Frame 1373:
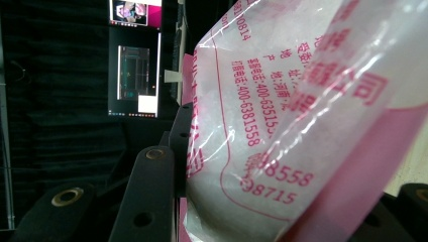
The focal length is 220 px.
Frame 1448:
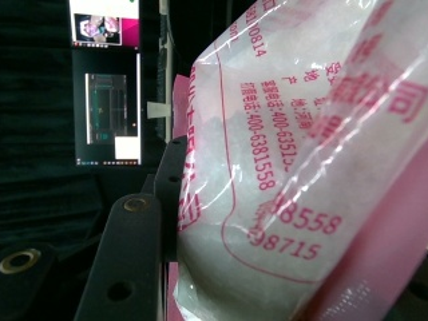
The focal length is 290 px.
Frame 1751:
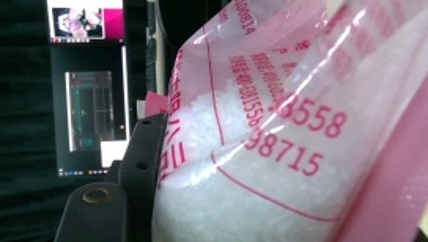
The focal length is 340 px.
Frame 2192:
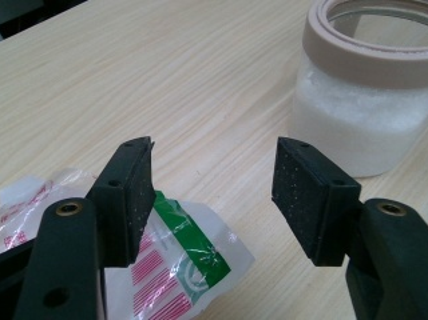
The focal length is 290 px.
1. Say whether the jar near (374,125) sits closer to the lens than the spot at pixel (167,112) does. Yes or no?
yes
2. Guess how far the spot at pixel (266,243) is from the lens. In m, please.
approx. 0.18 meters
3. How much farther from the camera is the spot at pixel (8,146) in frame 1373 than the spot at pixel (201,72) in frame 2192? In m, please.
1.85 meters
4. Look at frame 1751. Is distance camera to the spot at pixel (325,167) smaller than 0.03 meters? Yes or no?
no
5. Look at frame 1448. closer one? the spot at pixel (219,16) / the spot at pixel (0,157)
the spot at pixel (219,16)
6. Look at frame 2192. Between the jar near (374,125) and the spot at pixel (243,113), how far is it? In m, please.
approx. 0.11 meters
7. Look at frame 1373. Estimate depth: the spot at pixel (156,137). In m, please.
approx. 2.10 meters
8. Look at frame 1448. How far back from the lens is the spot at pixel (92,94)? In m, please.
approx. 1.94 meters
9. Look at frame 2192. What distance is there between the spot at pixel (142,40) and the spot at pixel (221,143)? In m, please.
approx. 0.19 meters
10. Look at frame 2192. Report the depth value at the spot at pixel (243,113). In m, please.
approx. 0.25 meters
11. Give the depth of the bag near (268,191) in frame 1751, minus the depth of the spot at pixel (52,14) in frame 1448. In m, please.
-1.97 meters
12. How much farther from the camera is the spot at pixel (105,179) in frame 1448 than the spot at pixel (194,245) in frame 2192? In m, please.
1.98 meters
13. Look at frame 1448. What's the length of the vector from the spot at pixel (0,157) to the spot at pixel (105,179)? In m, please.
approx. 0.82 meters
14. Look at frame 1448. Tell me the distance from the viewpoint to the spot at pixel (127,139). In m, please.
approx. 1.99 meters
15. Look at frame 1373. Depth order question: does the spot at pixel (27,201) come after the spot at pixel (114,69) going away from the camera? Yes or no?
yes
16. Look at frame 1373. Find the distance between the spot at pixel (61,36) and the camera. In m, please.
approx. 2.04 meters
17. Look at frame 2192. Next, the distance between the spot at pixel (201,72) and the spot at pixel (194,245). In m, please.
approx. 0.20 meters
